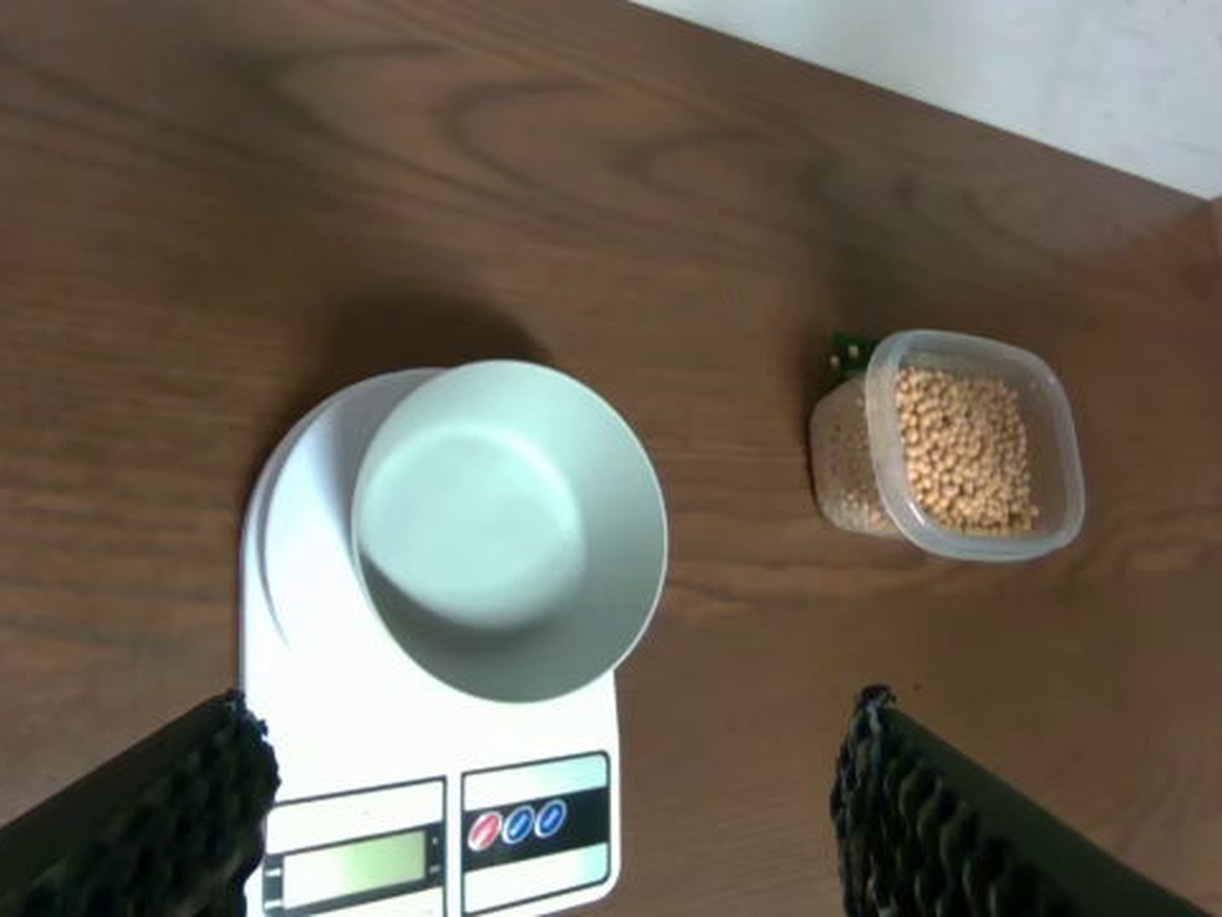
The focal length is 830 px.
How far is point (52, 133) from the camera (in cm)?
31.5
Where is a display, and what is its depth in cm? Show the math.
Location: (342, 869)
Edges: (284, 882), (424, 855)
Size in the image = √((424 − 284)² + (882 − 855)²) = 143 px
Physical size ≈ 5.0 cm
Depth = focal length × physical size ÷ size in the image = 830 × 5.0 ÷ 143 = 29.0 cm
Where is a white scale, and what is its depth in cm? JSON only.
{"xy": [444, 813], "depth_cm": 31.6}
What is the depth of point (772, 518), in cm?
45.3
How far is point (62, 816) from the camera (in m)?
0.067
